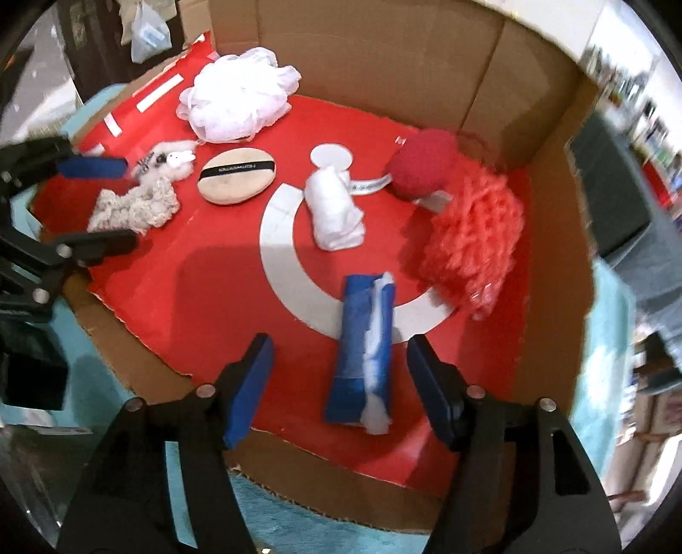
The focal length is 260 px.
(1) Which one is closer up, the dark red ball at (x=421, y=170) or the bright red loofah at (x=473, y=238)?
[A] the bright red loofah [B] the dark red ball
Solution: A
(2) Checking: how far is the white rolled cloth at (x=336, y=209) from my camera right now?
[A] 14.1 cm [B] 26.1 cm [C] 88.9 cm [D] 48.2 cm
Solution: A
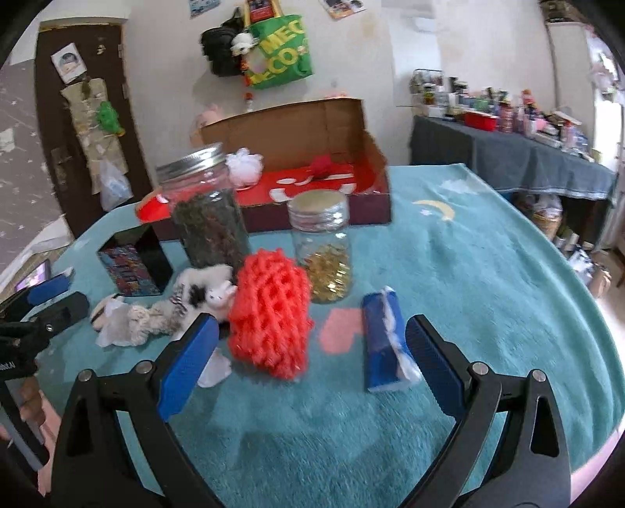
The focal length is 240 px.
(3) Which one is closer up, the dark-filled jar at (x=206, y=211) or the blue packet at (x=385, y=344)?
[A] the blue packet [B] the dark-filled jar
Solution: A
(4) Checking: how far is the yellow-filled jar at (x=324, y=245) from my camera right now?
[A] 33.1 cm [B] 16.1 cm
Solution: B
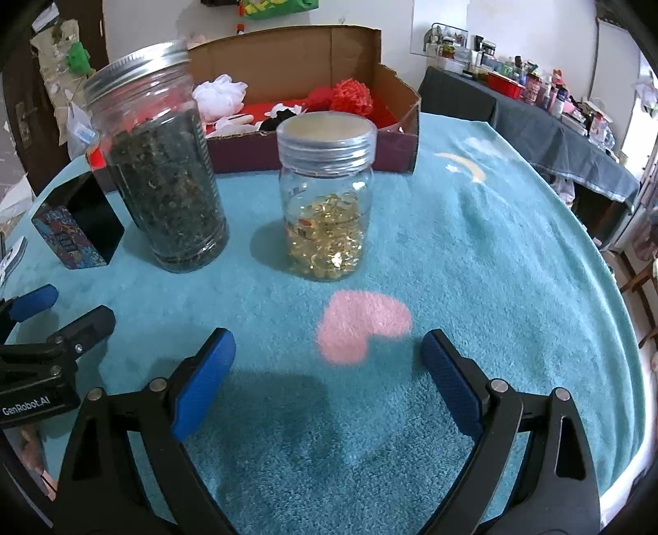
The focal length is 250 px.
(5) Which one is closer up, the surface at (x=143, y=171) or the cardboard box at (x=288, y=54)?
[A] the surface at (x=143, y=171) [B] the cardboard box at (x=288, y=54)
Solution: A
(6) Checking: how far is the teal blanket at (x=494, y=231) from my camera right now?
[A] 16.3 cm [B] 8.1 cm [C] 33.1 cm [D] 4.0 cm
Solution: A
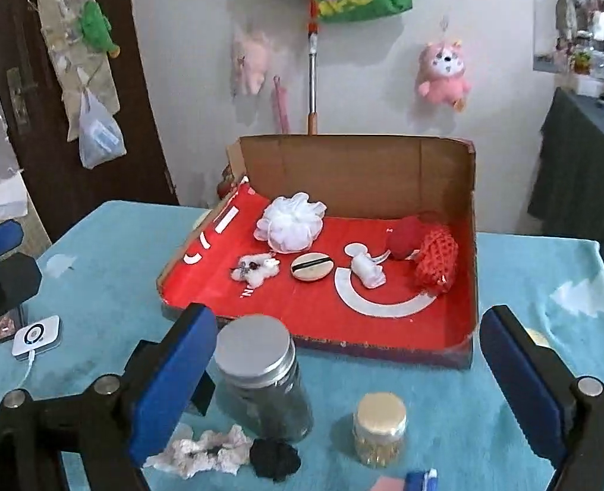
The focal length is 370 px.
(7) Which one is closer up, the surface at (x=235, y=124) or the cardboard box at (x=444, y=187)?
[A] the surface at (x=235, y=124) [B] the cardboard box at (x=444, y=187)
Solution: B
(8) Checking: how far is the surface at (x=332, y=64) from my camera right now?
[A] 373.7 cm [B] 218.7 cm [C] 128.0 cm
Solution: C
